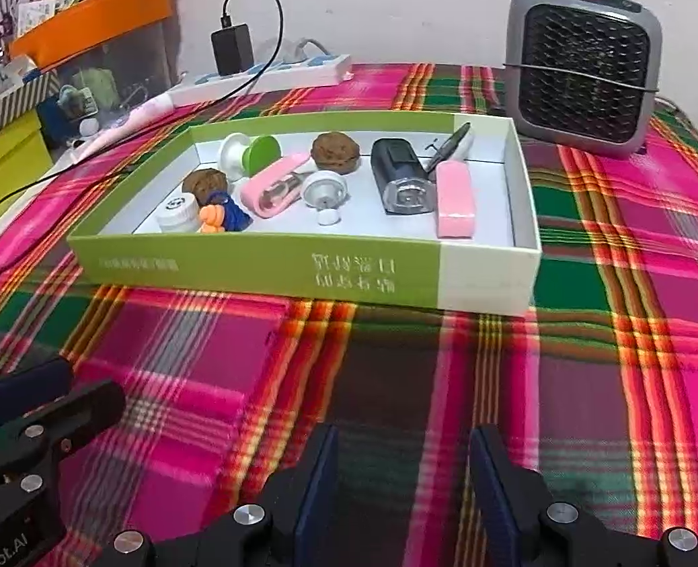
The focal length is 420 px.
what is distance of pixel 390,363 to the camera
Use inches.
Its depth is about 6.0 in.

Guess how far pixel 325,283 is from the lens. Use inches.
Around 6.8 in.

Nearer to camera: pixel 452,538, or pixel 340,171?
Pixel 452,538 is the nearer one.

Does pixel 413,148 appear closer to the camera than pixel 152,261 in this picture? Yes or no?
no

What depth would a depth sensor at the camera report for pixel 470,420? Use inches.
The depth is 5.1 in.

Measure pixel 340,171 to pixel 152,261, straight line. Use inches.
Roughly 5.1 in in a straight line.

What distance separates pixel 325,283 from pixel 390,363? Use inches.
It comes to 1.7 in.

